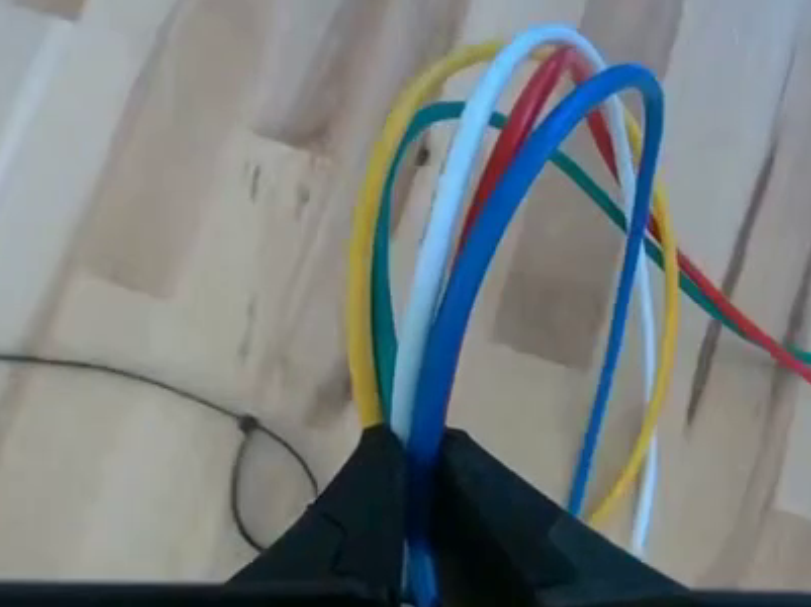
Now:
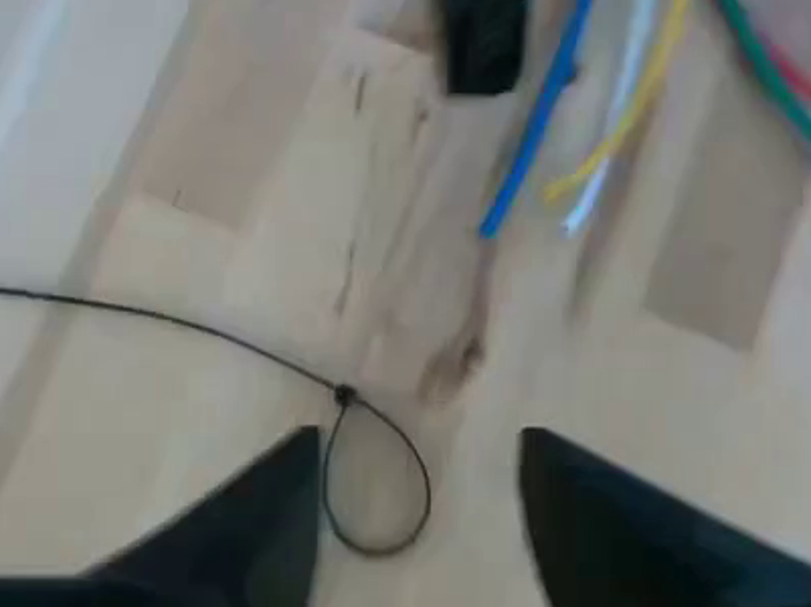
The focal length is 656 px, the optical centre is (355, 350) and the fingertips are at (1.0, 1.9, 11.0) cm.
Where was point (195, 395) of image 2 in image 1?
[128, 429]
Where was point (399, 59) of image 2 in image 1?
[285, 156]
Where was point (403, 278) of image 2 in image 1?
[293, 326]
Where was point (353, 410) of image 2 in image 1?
[256, 436]
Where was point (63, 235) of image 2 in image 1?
[23, 307]
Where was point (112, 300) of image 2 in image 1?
[61, 357]
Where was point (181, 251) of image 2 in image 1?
[116, 315]
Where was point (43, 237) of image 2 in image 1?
[7, 309]
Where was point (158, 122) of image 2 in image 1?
[98, 214]
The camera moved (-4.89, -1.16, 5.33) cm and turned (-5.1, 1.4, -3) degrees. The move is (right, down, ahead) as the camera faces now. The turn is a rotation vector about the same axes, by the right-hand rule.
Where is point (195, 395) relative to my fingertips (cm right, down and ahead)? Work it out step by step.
Match in image 1: (128, 429)
Lens distortion: small
Corrected for the turn = (128, 429) rotated by (5.1, -1.4, 3) degrees = (109, 358)
Shift in x = 109 - 195 = -86 px
Pixels from centre = 109 - 355 = -246 px
Depth = (focal length * move right - pixels from centre * move ahead) / shift = (656 * (-4.89) - (-246) * 5.33) / (-86) = (-3207.84 - (-1311.18)) / (-86) = -1896.66 / (-86) = 22.1 cm
Right of the camera = (x - centre x) * depth / focal length = (195 - 355) * 22.1 / 656 = -5.4 cm
Down from the camera = (y - centre y) * depth / focal length = (395 - 350) * 22.1 / 656 = 1.5 cm
Offset = (right, down, depth) - fingertips = (-5.4, 1.5, 22.1) - (1.0, 1.9, 11.0) = (-6.4, -0.4, 11.1) cm
Would closing now pinch that exact spot? no
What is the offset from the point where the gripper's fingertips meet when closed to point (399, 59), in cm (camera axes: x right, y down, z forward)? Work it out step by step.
Match in image 1: (285, 156)
Lens distortion: small
Corrected for the turn = (285, 156) rotated by (5.1, -1.4, 3) degrees = (278, 86)
Shift in x = 278 - 399 = -121 px
Pixels from centre = 278 - 355 = -77 px
Depth = (focal length * move right - pixels from centre * move ahead) / shift = (656 * (-4.89) - (-77) * 5.33) / (-121) = (-3207.84 - (-410.41)) / (-121) = -2797.43 / (-121) = 23.1 cm
Right of the camera = (x - centre x) * depth / focal length = (399 - 355) * 23.1 / 656 = 1.5 cm
Down from the camera = (y - centre y) * depth / focal length = (59 - 350) * 23.1 / 656 = -10.2 cm
Offset = (right, down, depth) - fingertips = (1.5, -10.2, 23.1) - (1.0, 1.9, 11.0) = (0.5, -12.1, 12.1) cm
Would closing now pinch that exact spot? no
